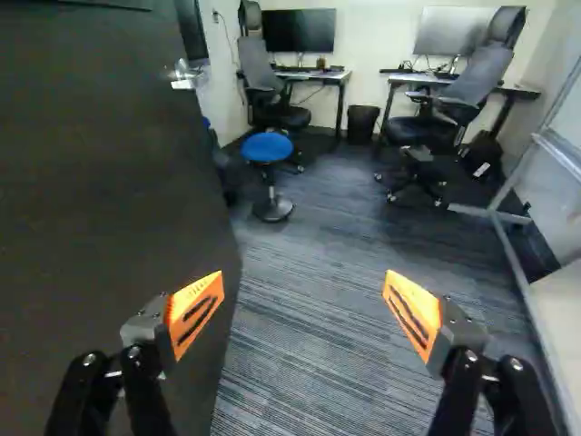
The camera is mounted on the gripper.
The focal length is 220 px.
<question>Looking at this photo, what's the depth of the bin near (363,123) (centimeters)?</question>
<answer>roughly 250.3 cm</answer>
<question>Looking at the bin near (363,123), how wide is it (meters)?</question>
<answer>roughly 0.304 m</answer>
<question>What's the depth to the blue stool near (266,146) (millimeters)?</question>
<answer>roughly 1335 mm</answer>
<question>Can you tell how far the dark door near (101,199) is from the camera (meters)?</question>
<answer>roughly 0.364 m</answer>
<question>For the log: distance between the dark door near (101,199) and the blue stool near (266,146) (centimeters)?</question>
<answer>roughly 107.6 cm</answer>
